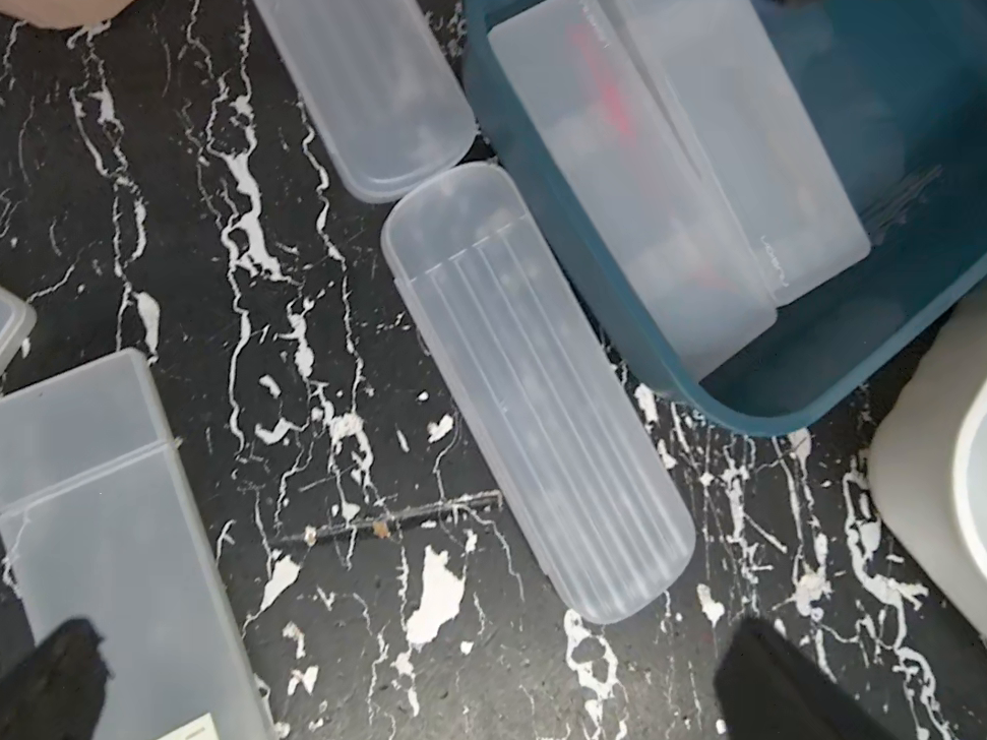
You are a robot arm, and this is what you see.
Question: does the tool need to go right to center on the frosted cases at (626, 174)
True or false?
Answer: true

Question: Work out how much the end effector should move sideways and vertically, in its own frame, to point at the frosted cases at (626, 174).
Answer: Move 105 millimeters to the right and 27 millimeters down.

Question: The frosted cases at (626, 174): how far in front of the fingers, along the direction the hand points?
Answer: 267 millimeters from the fingertips.

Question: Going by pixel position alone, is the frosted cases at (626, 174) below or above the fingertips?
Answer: The frosted cases at (626, 174) appears above the fingertips in the picture.

